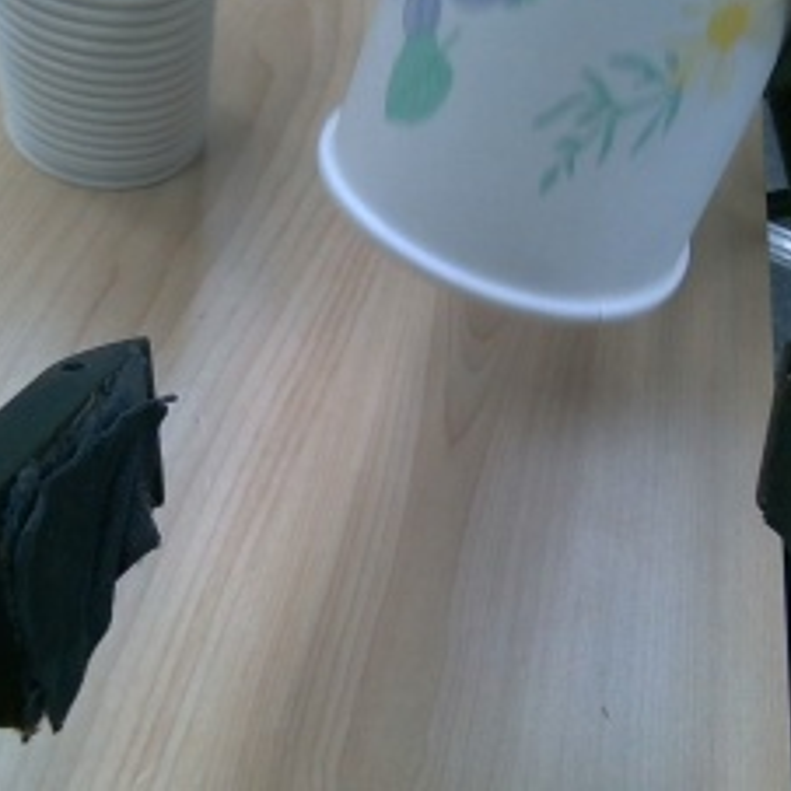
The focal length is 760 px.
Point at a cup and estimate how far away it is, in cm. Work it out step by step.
Location: (537, 124)
Opposite edges: (381, 14), (725, 160)
Span in the image = sqrt((725 - 381)**2 + (160 - 14)**2) = 374 px
Physical span ~ 5.3 cm
Distance from the camera = focal length * physical span / span in the image = 760 * 5.3 / 374 = 10.8 cm
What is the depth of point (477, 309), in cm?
29.2
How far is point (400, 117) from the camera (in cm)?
10.7
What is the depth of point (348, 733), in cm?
20.3
